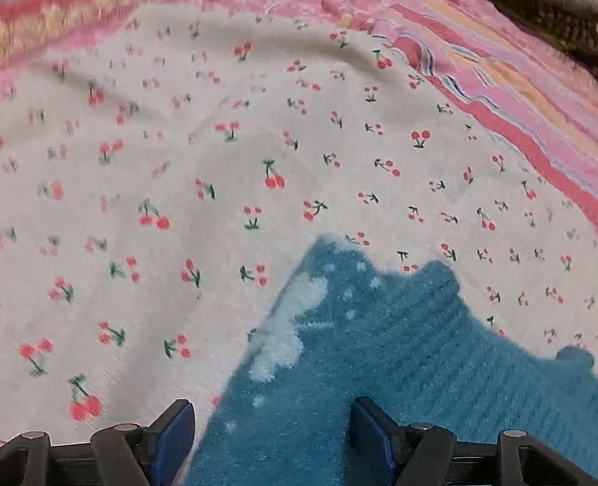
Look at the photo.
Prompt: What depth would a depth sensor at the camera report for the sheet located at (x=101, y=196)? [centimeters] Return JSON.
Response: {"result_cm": 20.7}

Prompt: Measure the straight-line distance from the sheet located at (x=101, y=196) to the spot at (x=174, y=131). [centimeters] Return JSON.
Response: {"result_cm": 6.6}

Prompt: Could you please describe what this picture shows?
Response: A blue cloth with pale, bleach-like patches lies on white fabric printed with small red cherries, with a pink striped fabric behind it and the gripper's dark fingers at the bottom edge.

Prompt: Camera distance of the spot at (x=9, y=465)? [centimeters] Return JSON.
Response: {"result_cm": 6.0}

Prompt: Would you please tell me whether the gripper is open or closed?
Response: The gripper is open.

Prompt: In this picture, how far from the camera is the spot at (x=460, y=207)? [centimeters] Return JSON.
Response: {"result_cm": 27.6}

